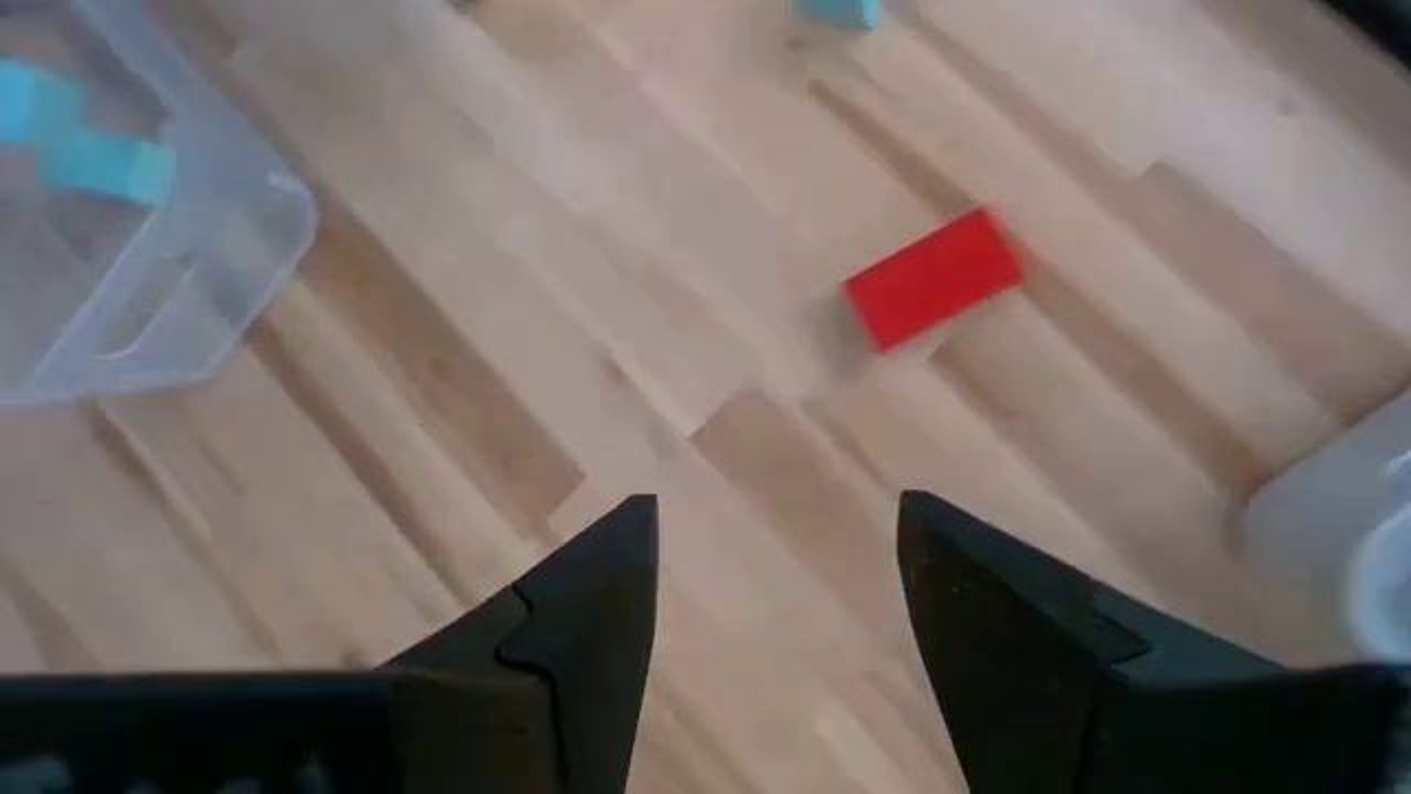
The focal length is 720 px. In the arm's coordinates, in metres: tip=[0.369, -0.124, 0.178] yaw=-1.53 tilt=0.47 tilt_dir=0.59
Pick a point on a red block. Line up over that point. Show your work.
Red block: at (957, 265)
Where the gripper would land: (863, 460)
Offset right in the image ≈ 0.036 m
Offset up in the image ≈ 0.074 m
Image right, in the arm's axes = (cos(yaw), sin(yaw)) = (cos(-1.53), sin(-1.53)) = (0.041, -0.999)
Image up, in the arm's axes = (-sin(yaw), cos(yaw)) = (0.999, 0.041)
Move = offset right · image right + offset up · image up = 0.036 · (0.041, -0.999) + 0.074 · (0.999, 0.041) = (0.075, -0.033) m
New position = tip + move = (0.369, -0.124) + (0.075, -0.033) = (0.444, -0.157) m
Distance to move = √(0.075² + (-0.033)²) = 0.082 m
Lined up before moving (within 0.02 m)? 0.082 ≥ 0.02, so no
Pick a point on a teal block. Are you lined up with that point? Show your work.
Teal block: at (104, 164)
Where the gripper would land: (863, 460)
Offset right in the image ≈ -0.361 m
Offset up in the image ≈ 0.142 m
Image right, in the arm's axes = (cos(yaw), sin(yaw)) = (cos(-1.53), sin(-1.53)) = (0.041, -0.999)
Image up, in the arm's axes = (-sin(yaw), cos(yaw)) = (0.999, 0.041)
Move = offset right · image right + offset up · image up = -0.361 · (0.041, -0.999) + 0.142 · (0.999, 0.041) = (0.127, 0.366) m
New position = tip + move = (0.369, -0.124) + (0.127, 0.366) = (0.496, 0.242) m
Distance to move = √(0.127² + 0.366²) = 0.387 m
Lined up (within 0.02 m)? 0.387 ≥ 0.02, so no
